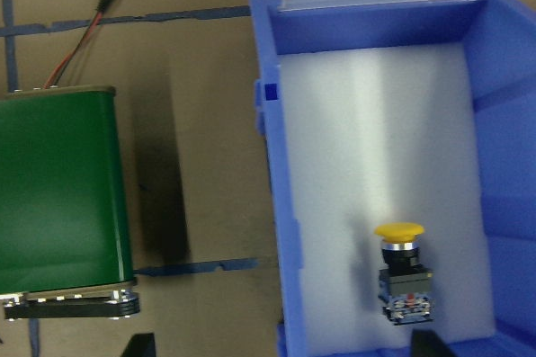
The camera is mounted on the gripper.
Q: To centre the yellow-capped button near (398,231), which direction would be productive to pan, left or right?
A: Right
Q: If you had to point to where the yellow-capped button near (398,231) isn't, would you point right or left of centre?
A: Left
Q: Does the white foam come before or after the image centre in a left-to-right scan?
A: After
Q: In photo terms, if a rope tied to the white foam is pulled leftwards, does the white foam move toward the centre or away from the centre?
A: Toward the centre
